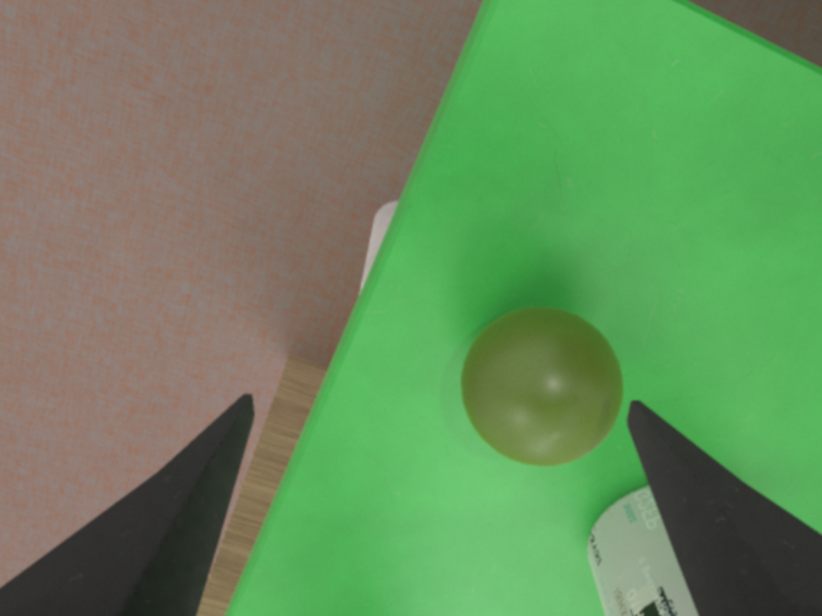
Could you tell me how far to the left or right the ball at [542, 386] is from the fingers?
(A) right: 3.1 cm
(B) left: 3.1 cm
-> (A) right: 3.1 cm
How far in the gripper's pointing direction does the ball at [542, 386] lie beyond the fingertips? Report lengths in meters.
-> 0.015 m
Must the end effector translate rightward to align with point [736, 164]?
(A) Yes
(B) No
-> (A) Yes
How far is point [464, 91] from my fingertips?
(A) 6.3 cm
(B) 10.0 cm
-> (B) 10.0 cm
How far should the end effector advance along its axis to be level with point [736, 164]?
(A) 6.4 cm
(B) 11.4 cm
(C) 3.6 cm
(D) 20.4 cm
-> (A) 6.4 cm
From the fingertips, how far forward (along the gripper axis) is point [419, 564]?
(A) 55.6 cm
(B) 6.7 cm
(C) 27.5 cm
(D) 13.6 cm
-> (B) 6.7 cm
